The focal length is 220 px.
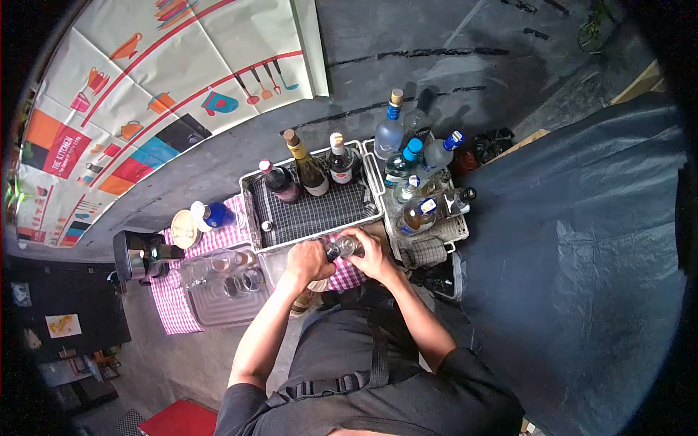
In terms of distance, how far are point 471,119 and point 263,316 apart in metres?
0.960

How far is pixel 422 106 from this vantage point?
0.503 metres

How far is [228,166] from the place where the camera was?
60.1 cm

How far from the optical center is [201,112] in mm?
338

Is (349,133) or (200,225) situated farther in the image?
(200,225)

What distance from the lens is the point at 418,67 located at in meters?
0.407

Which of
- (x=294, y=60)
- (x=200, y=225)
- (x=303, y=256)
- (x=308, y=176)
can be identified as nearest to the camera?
(x=294, y=60)

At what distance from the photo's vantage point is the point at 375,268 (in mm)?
459

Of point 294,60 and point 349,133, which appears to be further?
point 349,133

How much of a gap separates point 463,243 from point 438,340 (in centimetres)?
53.4

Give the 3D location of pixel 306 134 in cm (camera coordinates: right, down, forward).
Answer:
(-12.4, -24.1, 59.7)

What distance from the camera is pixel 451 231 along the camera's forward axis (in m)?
0.706

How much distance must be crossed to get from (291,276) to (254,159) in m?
0.397

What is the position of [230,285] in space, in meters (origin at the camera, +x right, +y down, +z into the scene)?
(-0.443, 0.247, 0.721)

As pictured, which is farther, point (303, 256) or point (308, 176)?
point (308, 176)

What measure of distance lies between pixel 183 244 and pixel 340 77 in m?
0.851

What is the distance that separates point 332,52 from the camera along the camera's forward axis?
0.324 m

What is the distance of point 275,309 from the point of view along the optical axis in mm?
382

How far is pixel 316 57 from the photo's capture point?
313mm

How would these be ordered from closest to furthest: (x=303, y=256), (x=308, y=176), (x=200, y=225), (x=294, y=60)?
(x=294, y=60) < (x=303, y=256) < (x=308, y=176) < (x=200, y=225)

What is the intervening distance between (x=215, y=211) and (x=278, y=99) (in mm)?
387

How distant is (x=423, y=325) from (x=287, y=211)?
21.14 inches

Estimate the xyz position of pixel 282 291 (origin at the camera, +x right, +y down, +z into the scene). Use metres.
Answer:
(-0.130, 0.140, 0.402)
